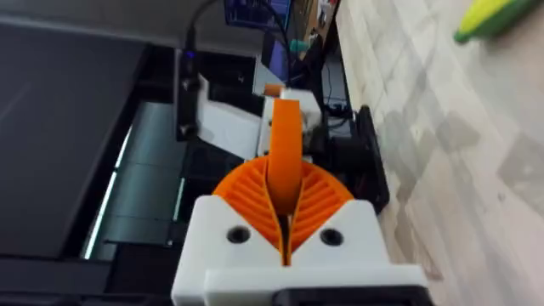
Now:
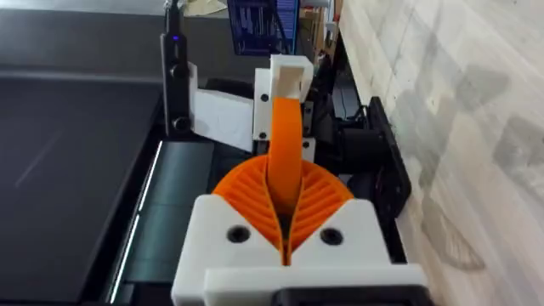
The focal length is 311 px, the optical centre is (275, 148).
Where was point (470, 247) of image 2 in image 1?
[430, 259]
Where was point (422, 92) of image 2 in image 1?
[409, 118]
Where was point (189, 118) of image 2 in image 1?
[197, 126]
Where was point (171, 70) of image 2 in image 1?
[184, 84]
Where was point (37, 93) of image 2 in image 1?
[5, 36]
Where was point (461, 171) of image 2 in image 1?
[432, 198]
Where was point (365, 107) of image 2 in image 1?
[354, 113]
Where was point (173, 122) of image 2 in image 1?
[182, 129]
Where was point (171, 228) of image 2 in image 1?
[148, 188]
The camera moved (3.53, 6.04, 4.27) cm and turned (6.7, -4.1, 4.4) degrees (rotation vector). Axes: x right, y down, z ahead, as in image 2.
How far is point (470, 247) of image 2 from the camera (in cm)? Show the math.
Match in image 1: (430, 259)
Lens distortion: small
With the camera's turn undone = (430, 259) rotated by (-6.7, 4.1, -4.4) degrees = (478, 293)
Shift in y = 293 - 247 = 46 px
Pixels from centre = 293 - 148 = 145 px
Depth = (focal length · move down - pixels from centre · move ahead) / shift = (311 · 6.04 - 145 · 4.27) / 46 = (1878.44 - 619.15) / 46 = 1259.29 / 46 = 27.4 cm
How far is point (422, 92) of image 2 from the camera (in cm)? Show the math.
Match in image 1: (409, 118)
Lens distortion: small
With the camera's turn undone = (409, 118) rotated by (-6.7, 4.1, -4.4) degrees = (434, 143)
Shift in y = 143 - 92 = 51 px
Pixels from centre = 143 - 148 = -5 px
Depth = (focal length · move down - pixels from centre · move ahead) / shift = (311 · 6.04 - (-5) · 4.27) / 51 = (1878.44 - (-21.35)) / 51 = 1899.79 / 51 = 37.3 cm
